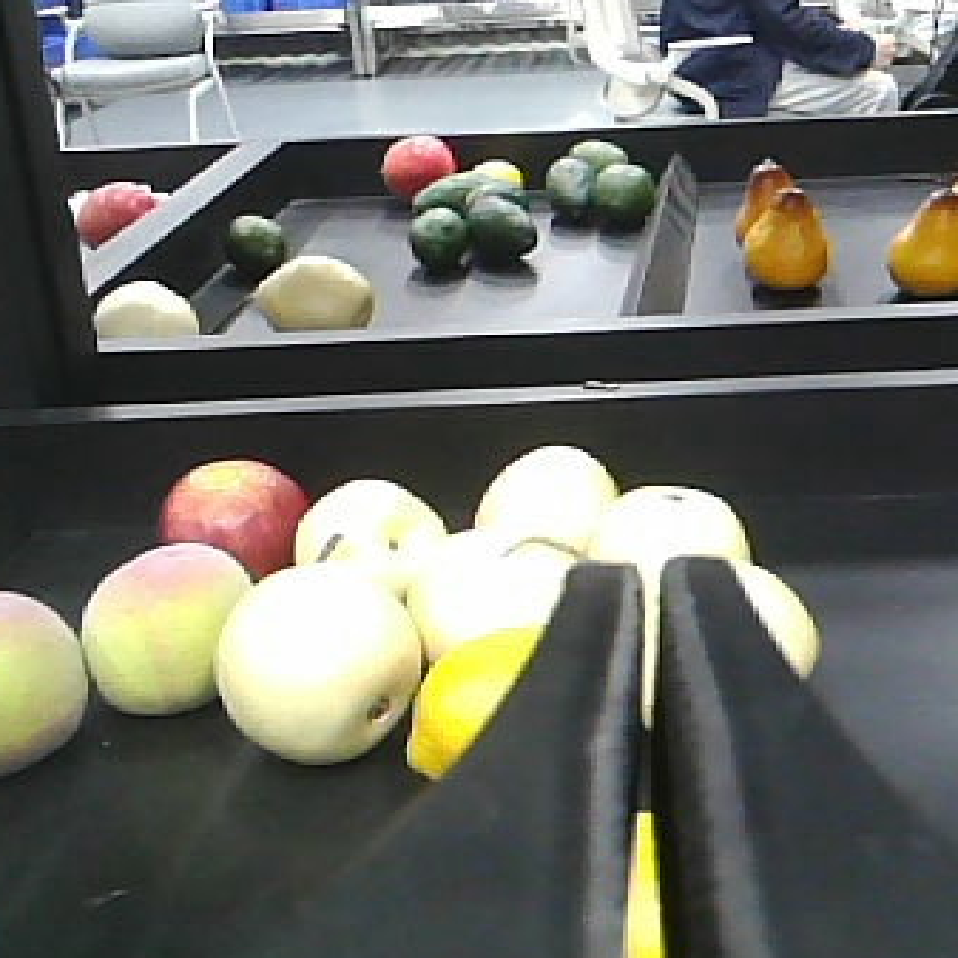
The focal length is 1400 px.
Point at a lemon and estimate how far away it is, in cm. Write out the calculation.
Location: (470, 680)
Endpoints: (410, 763), (506, 629)
Apparent size = √((506 - 410)² + (763 - 629)²) = 165 px
Actual size ≈ 6.5 cm
Depth = focal length · actual size / apparent size = 1400 · 6.5 / 165 = 55.2 cm
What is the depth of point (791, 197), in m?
1.185
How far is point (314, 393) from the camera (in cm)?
93.3
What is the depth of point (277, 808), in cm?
58.8
